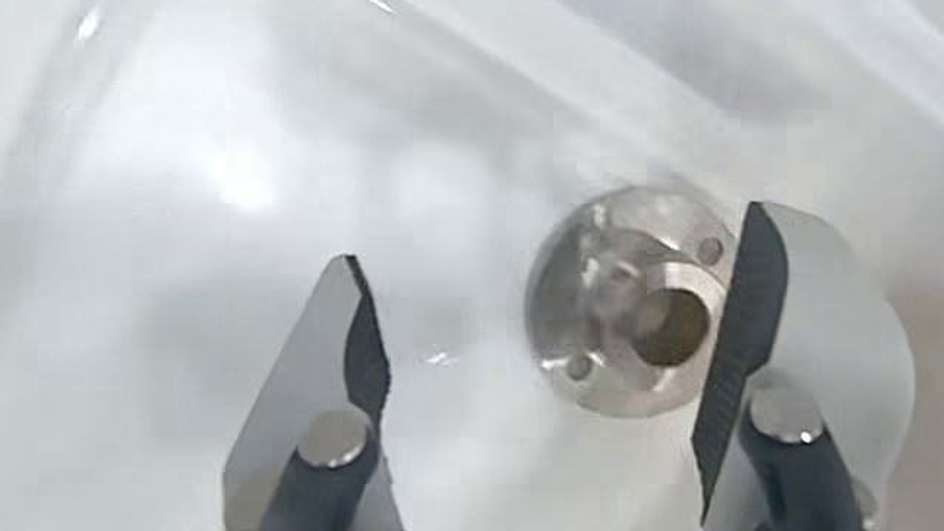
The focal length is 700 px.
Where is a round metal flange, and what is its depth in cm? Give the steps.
Pixel: (622, 304)
Endpoints: (597, 412), (651, 189)
Size in the image = sqrt((651 - 597)**2 + (412 - 189)**2) = 229 px
Real size ~ 6.1 cm
Depth = focal length * real size / size in the image = 700 * 6.1 / 229 = 18.6 cm
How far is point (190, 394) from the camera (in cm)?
16.2
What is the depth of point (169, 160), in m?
0.151
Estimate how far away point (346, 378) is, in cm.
9.5
